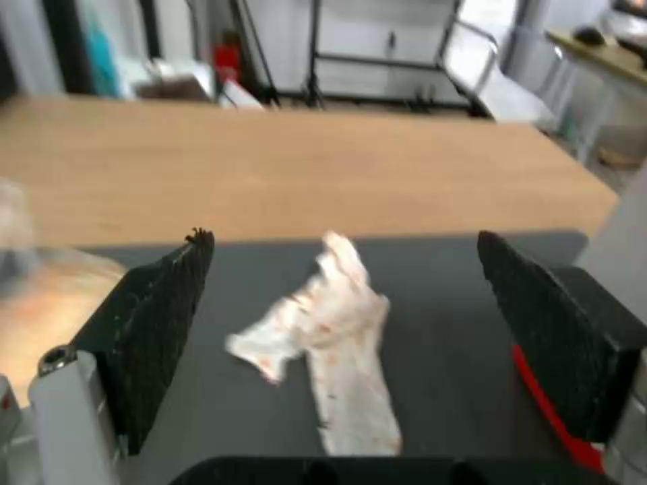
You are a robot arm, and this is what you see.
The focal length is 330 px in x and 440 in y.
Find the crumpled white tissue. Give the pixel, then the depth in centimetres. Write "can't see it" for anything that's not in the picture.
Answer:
x=331, y=330, 22.1 cm
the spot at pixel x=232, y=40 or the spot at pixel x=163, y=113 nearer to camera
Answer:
the spot at pixel x=163, y=113
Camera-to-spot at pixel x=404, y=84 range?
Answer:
291.2 cm
